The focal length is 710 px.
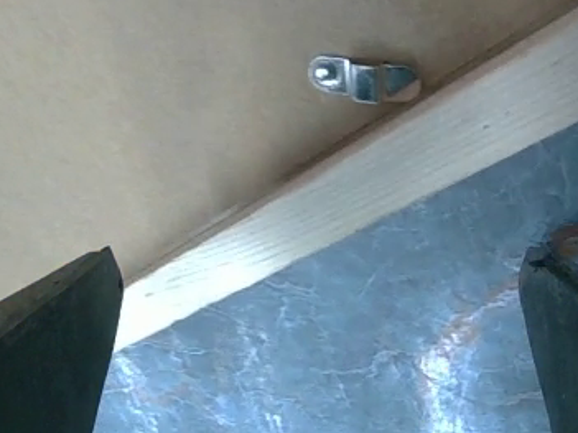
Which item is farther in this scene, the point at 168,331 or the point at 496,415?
the point at 168,331

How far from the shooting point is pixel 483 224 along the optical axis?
6.00 inches

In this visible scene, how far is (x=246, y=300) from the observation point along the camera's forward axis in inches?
7.76

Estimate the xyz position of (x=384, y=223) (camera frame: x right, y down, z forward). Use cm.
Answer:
(2.2, 0.1, 16.4)

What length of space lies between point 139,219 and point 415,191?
8.0cm

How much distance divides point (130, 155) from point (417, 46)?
0.258ft

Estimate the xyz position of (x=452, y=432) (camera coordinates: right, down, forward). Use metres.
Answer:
(0.043, 0.056, 0.186)

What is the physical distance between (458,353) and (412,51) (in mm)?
75

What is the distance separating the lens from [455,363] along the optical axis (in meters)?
0.174

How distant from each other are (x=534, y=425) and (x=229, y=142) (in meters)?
0.101

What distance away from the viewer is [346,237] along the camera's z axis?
0.172 metres

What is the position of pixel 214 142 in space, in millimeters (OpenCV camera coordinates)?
(-17, -18, 171)

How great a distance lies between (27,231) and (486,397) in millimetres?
135

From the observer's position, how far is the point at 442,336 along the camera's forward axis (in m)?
0.172

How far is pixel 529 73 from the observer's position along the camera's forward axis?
12.7 cm

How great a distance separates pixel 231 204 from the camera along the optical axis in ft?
0.572

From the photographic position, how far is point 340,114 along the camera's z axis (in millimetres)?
155

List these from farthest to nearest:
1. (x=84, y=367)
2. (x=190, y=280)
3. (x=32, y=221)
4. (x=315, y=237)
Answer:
(x=32, y=221), (x=190, y=280), (x=315, y=237), (x=84, y=367)

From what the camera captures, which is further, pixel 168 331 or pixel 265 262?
pixel 168 331

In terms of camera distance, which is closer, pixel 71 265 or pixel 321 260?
pixel 71 265

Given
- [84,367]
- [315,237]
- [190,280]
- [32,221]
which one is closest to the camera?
[84,367]

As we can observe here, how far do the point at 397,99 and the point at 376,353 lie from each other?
0.243 ft

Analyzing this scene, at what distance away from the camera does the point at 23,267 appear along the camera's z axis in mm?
220
